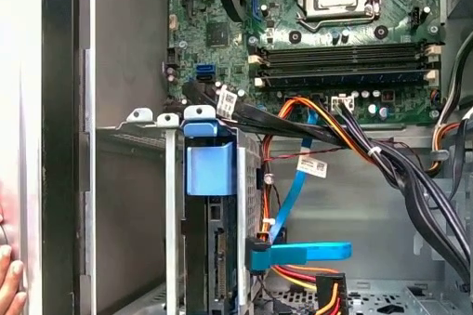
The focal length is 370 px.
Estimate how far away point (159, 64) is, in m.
0.327
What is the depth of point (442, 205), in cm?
23.0
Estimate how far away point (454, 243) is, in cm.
21.4
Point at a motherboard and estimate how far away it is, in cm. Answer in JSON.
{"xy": [329, 30], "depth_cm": 32.4}
